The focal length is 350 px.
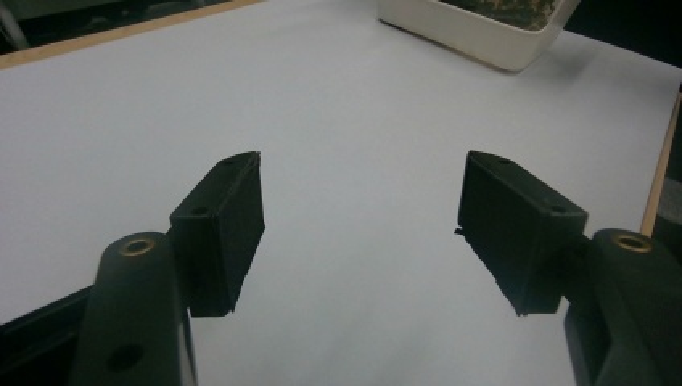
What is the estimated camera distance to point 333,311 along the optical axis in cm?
19.0

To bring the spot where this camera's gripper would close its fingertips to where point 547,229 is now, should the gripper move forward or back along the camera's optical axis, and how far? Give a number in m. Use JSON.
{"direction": "back", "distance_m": 0.032}

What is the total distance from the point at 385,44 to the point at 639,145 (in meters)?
0.29

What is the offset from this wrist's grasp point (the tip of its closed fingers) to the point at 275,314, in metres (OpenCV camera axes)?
(-0.039, 0.069, 0.078)

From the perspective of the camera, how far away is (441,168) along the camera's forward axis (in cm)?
28.4

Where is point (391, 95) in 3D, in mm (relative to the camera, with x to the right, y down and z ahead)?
(51, -100, 356)

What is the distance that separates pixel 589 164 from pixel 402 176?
0.576 feet

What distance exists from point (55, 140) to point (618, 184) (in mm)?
453

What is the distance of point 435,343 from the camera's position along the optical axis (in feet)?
0.60

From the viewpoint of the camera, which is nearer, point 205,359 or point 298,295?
point 205,359

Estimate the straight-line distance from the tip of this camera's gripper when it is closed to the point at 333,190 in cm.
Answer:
14.7

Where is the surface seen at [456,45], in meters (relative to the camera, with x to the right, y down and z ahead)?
(0.143, -0.183, 0.431)

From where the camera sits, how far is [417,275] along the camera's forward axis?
211mm

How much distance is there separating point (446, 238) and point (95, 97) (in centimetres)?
31.7

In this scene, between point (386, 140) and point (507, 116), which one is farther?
point (507, 116)

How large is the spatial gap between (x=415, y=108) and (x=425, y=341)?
0.23 metres

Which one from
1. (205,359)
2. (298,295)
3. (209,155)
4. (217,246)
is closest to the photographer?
(217,246)

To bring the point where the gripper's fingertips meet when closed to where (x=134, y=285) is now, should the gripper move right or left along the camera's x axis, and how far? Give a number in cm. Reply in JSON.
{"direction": "left", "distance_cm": 4.2}

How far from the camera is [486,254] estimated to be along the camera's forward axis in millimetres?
95

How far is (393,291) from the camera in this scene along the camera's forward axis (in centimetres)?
20.2

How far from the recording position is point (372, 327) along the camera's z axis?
186 millimetres

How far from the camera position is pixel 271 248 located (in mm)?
215

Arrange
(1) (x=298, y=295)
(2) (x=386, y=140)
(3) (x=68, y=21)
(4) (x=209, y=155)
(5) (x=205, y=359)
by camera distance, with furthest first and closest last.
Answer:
(3) (x=68, y=21)
(2) (x=386, y=140)
(4) (x=209, y=155)
(1) (x=298, y=295)
(5) (x=205, y=359)

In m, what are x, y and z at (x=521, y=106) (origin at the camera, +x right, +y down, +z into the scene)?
(0.190, -0.091, 0.365)

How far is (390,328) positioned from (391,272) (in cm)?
3.5

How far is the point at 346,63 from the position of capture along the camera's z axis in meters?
0.40

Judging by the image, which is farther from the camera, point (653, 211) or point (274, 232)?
point (653, 211)
